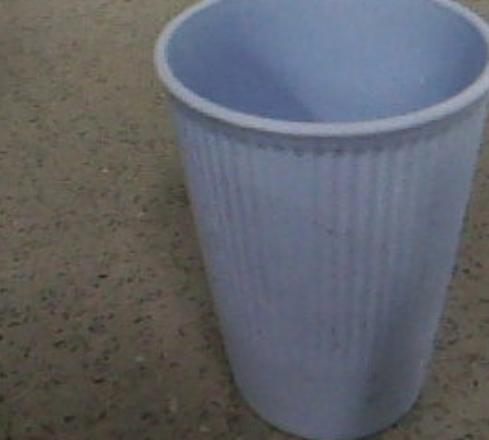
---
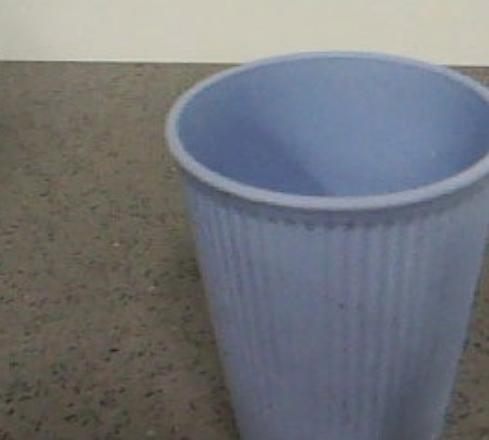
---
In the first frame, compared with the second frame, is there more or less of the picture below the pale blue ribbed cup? more
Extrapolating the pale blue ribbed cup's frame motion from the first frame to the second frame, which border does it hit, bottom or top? bottom
